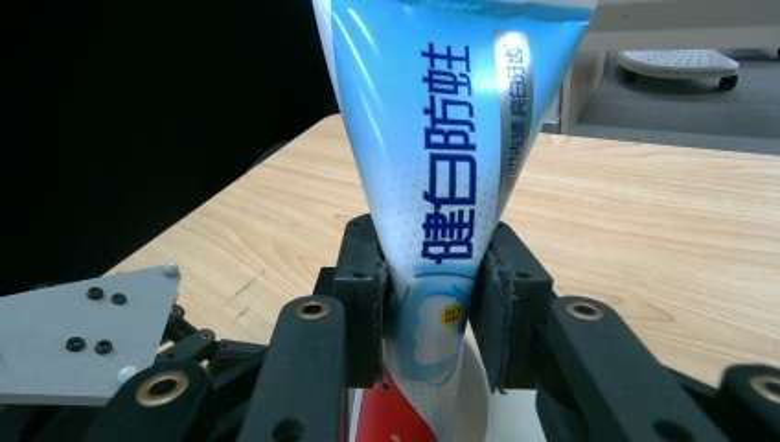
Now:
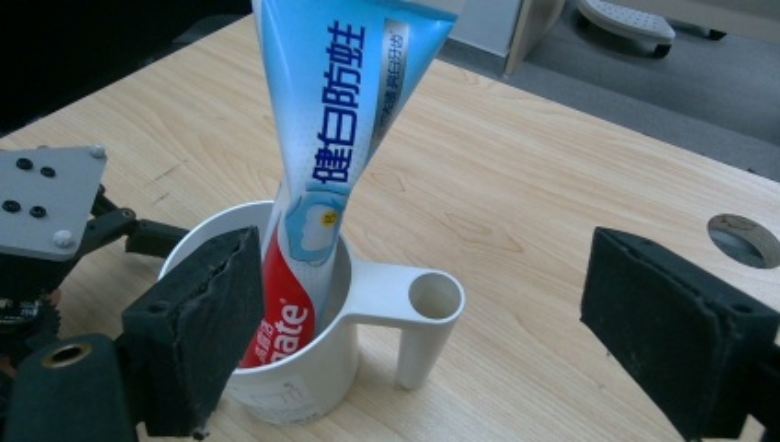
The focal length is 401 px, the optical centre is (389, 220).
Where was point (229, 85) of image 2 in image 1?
[298, 192]
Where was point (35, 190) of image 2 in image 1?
[104, 322]
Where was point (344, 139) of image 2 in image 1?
[462, 195]
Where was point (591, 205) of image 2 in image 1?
[744, 248]
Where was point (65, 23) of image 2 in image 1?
[161, 173]
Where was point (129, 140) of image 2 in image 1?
[209, 260]
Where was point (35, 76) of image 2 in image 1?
[138, 222]
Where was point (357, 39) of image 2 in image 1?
[462, 61]
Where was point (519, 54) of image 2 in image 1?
[571, 118]
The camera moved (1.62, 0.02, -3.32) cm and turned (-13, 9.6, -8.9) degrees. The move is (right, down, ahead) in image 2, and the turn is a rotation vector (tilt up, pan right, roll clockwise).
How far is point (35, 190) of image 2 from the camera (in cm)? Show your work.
Same point in image 1: (104, 322)
Lens distortion: small
Without the rotation = (104, 322) rotated by (13, -9.6, 8.9) degrees = (-11, 181)
Parallax in x = -11 - 35 = -46 px
Pixels from centre = -11 - 389 = -400 px
Depth = (focal length · move right - pixels from centre · move ahead) / parallax = (401 · 1.62 - (-400) · (-3.32)) / (-46) = (649.62 - 1328) / (-46) = -678.38 / (-46) = 14.7 cm
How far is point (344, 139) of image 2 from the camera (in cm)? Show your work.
Same point in image 1: (462, 195)
Lens distortion: small
Without the rotation = (462, 195) rotated by (13, -9.6, 8.9) degrees = (406, 109)
Parallax in x = 406 - 344 = 62 px
Pixels from centre = 406 - 389 = 17 px
Depth = (focal length · move right - pixels from centre · move ahead) / parallax = (401 · 1.62 - 17 · (-3.32)) / 62 = (649.62 - (-56.44)) / 62 = 706.06 / 62 = 11.4 cm
